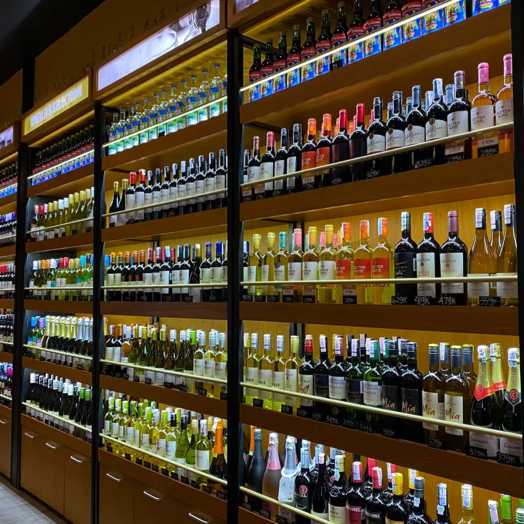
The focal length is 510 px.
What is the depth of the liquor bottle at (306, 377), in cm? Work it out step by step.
Opposite edges: (307, 337), (304, 417)
Real span ≈ 33.8 cm
Span in the image = √((307 - 304)² + (417 - 337)²) = 80 px
Distance = focal length · real span / span in the image = 510 · 33.8 / 80 = 215.5 cm
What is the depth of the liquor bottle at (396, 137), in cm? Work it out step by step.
Opposite edges: (395, 91), (395, 173)
Real span ≈ 31.1 cm
Span in the image = 173 - 91 = 82 px
Distance = focal length · real span / span in the image = 510 · 31.1 / 82 = 193.4 cm
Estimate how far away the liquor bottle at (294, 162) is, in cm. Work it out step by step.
Opposite edges: (294, 123), (293, 193)
Real span ≈ 31.1 cm
Span in the image = √((294 - 293)² + (193 - 123)²) = 70 px
Distance = focal length · real span / span in the image = 510 · 31.1 / 70 = 226.6 cm
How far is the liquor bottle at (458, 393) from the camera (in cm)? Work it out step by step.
Opposite edges: (457, 345), (457, 451)
Real span ≈ 35.1 cm
Span in the image = 451 - 345 = 106 px
Distance = focal length · real span / span in the image = 510 · 35.1 / 106 = 168.9 cm
